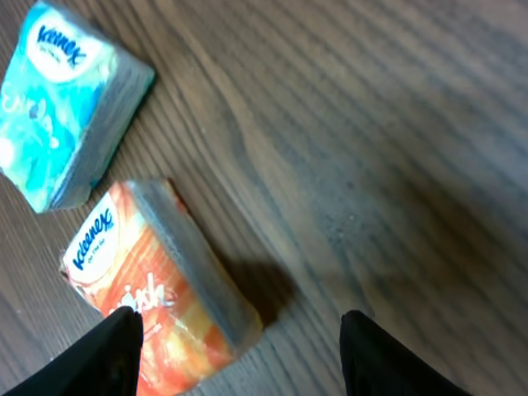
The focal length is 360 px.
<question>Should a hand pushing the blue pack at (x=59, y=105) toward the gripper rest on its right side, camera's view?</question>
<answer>no</answer>
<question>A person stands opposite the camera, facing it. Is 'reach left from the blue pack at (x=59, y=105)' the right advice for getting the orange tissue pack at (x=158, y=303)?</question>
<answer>yes</answer>
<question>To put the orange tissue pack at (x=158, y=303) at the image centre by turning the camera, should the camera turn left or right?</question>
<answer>left</answer>
